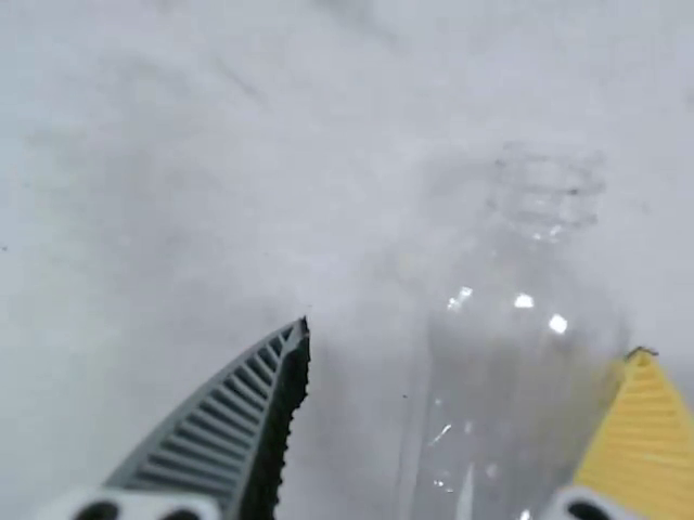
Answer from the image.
> So how far away from us is the spot at pixel (307,483) in this picture? Answer in m. A rough figure will do.
about 0.17 m
> Kindly provide the distance between the spot at pixel (141,273) and the spot at pixel (85,441). Answer in m. A rough figure will do.
about 0.09 m
> Give me the range from the camera to the spot at pixel (351,385). Answer in m. A rough figure will do.
about 0.15 m
> I'd like to know the distance between the spot at pixel (307,483) and the spot at pixel (356,235). Answer in m. A rough figure will do.
about 0.10 m
> Which is farther away in this picture, the spot at pixel (85,441) or the spot at pixel (141,273)?
the spot at pixel (85,441)
> Does the camera see the spot at pixel (132,338) from a shorter distance than the spot at pixel (356,235)?
no
